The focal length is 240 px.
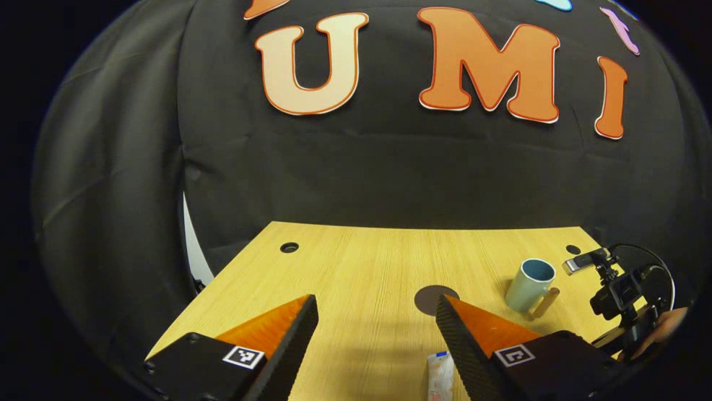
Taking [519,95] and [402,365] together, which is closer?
[402,365]

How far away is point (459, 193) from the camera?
0.558 meters

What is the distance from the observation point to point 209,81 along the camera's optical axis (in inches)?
20.42

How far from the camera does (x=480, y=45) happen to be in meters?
0.347

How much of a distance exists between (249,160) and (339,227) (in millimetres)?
352

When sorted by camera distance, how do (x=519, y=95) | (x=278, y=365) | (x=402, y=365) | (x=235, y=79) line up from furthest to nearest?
(x=235, y=79) > (x=519, y=95) > (x=402, y=365) > (x=278, y=365)

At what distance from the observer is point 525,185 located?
0.506m

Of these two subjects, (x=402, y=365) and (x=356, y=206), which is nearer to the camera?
(x=402, y=365)

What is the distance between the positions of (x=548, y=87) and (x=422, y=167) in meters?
0.417

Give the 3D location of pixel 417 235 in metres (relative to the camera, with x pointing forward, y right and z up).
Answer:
(0.614, 0.167, -0.111)

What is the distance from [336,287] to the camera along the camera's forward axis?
45.3 centimetres

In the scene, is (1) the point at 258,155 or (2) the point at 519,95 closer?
(2) the point at 519,95

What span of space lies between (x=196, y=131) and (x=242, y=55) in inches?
12.56

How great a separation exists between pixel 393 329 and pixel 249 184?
0.596 meters

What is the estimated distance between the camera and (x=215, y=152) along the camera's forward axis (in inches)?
24.73

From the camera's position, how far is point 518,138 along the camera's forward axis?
45.1 cm

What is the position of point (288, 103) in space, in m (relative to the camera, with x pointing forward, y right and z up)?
(0.521, -0.174, 0.276)

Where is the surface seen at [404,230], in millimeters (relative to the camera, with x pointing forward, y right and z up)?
(642, 136, -98)

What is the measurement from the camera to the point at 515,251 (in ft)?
1.586

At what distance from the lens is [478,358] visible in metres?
0.068

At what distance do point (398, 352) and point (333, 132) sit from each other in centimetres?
53.9

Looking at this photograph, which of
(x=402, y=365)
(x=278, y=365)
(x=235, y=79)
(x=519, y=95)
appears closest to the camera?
(x=278, y=365)

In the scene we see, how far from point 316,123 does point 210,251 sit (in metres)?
0.675
